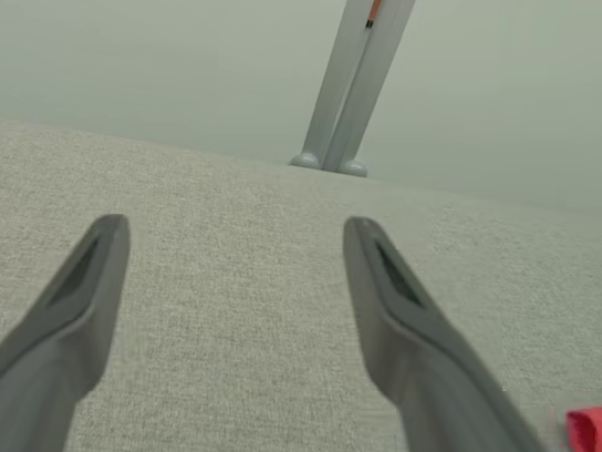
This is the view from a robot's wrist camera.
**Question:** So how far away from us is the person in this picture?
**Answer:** I can't see the person here.

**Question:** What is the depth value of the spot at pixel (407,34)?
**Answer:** Approximately 26.7 inches

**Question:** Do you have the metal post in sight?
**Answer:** Yep

